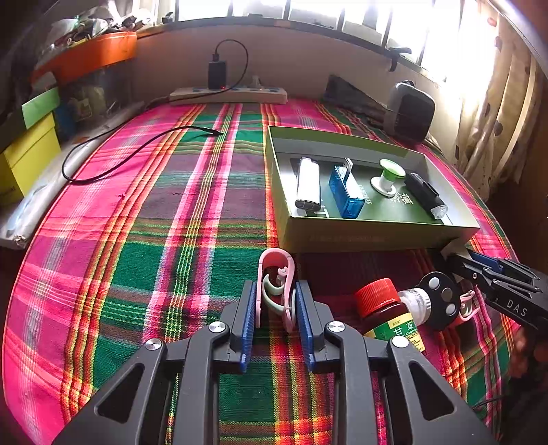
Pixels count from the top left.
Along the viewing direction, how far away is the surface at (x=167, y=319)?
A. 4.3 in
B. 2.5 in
A. 4.3 in

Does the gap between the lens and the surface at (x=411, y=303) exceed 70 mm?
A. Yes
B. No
A. Yes

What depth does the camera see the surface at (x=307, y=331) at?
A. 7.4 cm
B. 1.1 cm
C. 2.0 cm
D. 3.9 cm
A. 7.4 cm

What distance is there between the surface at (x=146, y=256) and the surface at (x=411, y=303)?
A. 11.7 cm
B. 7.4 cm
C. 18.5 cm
C. 18.5 cm

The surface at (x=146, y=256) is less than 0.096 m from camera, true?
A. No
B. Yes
A. No

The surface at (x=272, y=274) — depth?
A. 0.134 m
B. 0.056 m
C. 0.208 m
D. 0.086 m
A. 0.134 m

